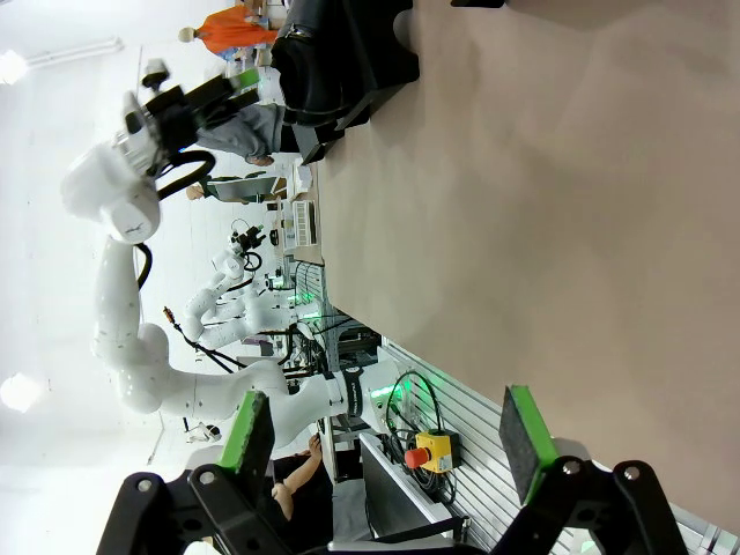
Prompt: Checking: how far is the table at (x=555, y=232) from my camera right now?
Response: 0.310 meters.

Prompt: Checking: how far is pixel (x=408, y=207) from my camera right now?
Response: 0.593 meters.

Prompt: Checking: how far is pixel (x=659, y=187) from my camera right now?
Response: 0.208 meters.

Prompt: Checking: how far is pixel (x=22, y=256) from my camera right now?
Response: 4.241 meters.

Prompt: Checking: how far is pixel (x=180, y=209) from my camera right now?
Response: 4.894 meters.

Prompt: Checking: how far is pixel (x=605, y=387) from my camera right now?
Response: 0.266 meters.

